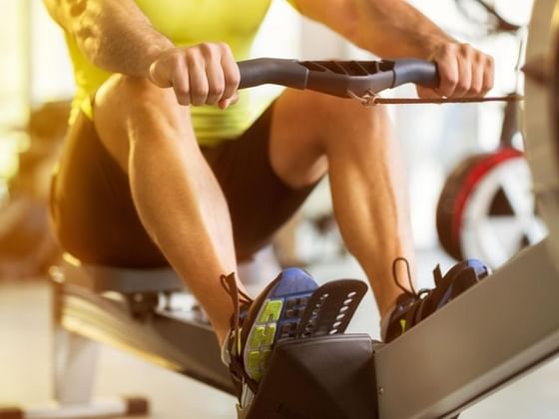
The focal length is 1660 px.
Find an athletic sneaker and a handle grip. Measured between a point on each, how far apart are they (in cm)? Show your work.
Athletic sneaker: at (263, 326), depth ~ 242.2 cm
Handle grip: at (337, 74), depth ~ 242.2 cm
Difference in the image plane ~ 38.5 cm
Depth difference = 242.2 - 242.2 = 0.0 cm
Straight-line distance = sqrt(difference in the image plane**2 + depth difference**2) = sqrt(38.5**2 + 0.0**2) = 38.5 cm
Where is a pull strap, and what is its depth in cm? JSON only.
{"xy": [421, 101], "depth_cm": 237.2}
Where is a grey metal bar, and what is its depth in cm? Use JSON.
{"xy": [145, 333], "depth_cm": 305.6}
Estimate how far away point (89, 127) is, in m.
2.883
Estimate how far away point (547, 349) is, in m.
2.179
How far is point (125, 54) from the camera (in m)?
2.518
